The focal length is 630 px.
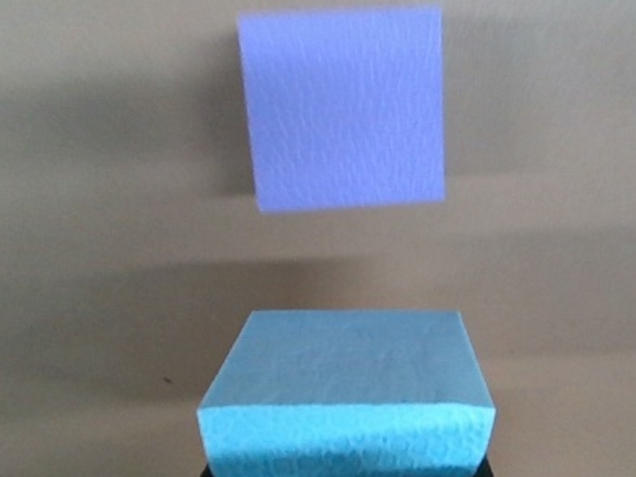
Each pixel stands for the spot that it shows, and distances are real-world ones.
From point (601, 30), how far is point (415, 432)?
0.184m

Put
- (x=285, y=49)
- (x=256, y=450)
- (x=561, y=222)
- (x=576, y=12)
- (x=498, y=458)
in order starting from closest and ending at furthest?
1. (x=256, y=450)
2. (x=285, y=49)
3. (x=576, y=12)
4. (x=561, y=222)
5. (x=498, y=458)

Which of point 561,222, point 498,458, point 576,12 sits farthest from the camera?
point 498,458

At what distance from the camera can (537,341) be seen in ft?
0.908

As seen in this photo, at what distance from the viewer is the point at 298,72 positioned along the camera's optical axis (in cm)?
18.0

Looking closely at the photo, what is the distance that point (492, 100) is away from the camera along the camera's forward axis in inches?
9.52

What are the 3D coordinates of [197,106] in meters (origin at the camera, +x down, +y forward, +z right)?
(-0.051, 0.249, -0.045)

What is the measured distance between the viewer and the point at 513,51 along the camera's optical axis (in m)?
0.235

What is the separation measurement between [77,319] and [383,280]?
0.132 metres

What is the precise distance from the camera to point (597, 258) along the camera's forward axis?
0.859ft

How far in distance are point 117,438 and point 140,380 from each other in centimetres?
3.4

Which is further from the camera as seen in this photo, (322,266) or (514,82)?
(322,266)

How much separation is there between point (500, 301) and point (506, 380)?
1.59 inches

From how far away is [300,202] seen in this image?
0.637 feet

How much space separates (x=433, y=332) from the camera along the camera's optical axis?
15.3 centimetres

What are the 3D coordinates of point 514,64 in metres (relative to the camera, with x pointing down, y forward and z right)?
(-0.068, 0.237, 0.077)

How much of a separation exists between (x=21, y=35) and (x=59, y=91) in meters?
0.023

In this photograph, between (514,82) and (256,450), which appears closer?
(256,450)

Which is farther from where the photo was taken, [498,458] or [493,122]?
[498,458]

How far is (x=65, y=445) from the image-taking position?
305 millimetres

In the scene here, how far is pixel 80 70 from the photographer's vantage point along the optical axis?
24.7 centimetres

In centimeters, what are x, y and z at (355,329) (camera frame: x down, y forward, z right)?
(2.3, 15.7, 1.0)

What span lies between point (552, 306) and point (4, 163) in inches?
9.21
